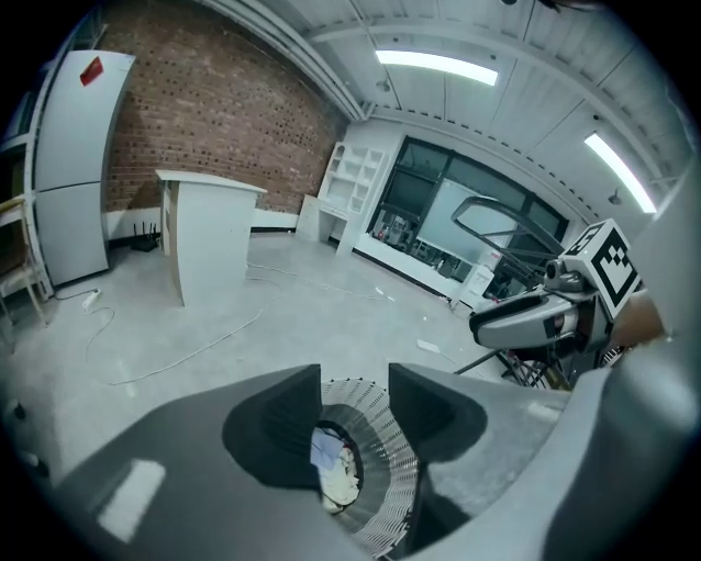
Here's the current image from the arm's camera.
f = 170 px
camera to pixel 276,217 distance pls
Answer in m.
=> ~2.548 meters
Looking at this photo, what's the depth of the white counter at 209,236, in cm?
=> ~73.6 centimeters
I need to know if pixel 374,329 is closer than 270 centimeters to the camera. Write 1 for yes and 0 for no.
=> 1
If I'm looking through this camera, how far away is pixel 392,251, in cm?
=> ~295.1 centimeters
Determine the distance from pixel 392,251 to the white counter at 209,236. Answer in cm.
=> ~271.6 centimeters
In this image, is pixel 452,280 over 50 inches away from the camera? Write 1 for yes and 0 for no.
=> 1
